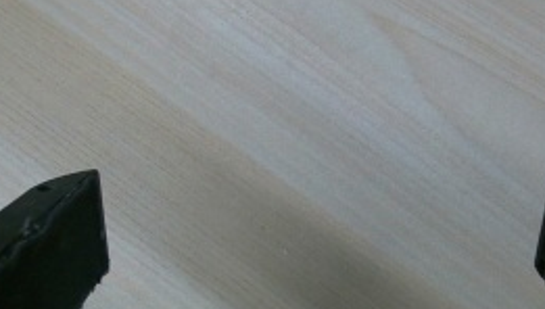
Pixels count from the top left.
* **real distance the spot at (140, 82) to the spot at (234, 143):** 4 cm
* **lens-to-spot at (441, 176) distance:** 15 cm
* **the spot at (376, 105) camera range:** 16 cm
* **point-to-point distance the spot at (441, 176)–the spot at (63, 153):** 13 cm
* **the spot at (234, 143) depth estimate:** 16 cm
